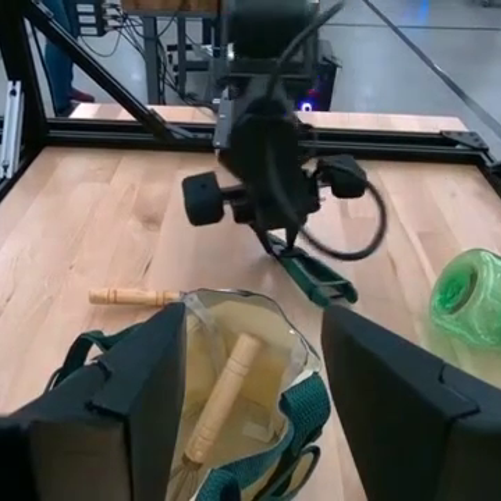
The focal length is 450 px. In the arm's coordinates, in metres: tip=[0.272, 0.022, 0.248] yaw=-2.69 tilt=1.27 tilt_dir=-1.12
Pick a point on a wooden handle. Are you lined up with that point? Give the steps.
Wooden handle: at (103, 297)
Where the gripper would land, going straight down: below the picture
Offset right in the picture ≈ -0.131 m
Offset up in the picture ≈ 0.260 m
Picture right, in the arm's axes = (cos(yaw), sin(yaw)) = (cos(-2.69), sin(-2.69)) = (-0.900, -0.436)
Picture up, in the arm's axes = (-sin(yaw), cos(yaw)) = (0.436, -0.900)
Move = offset right * picture right + offset up * picture up = -0.131 * (-0.900, -0.436) + 0.260 * (0.436, -0.900) = (0.231, -0.177) m
Target = tip + move = (0.272, 0.022) + (0.231, -0.177) = (0.503, -0.155) m
Length of the move = sqrt(0.231^2 + (-0.177)^2) = 0.291 m
Lined up (within 0.02 m)? 0.291 >= 0.02, so no
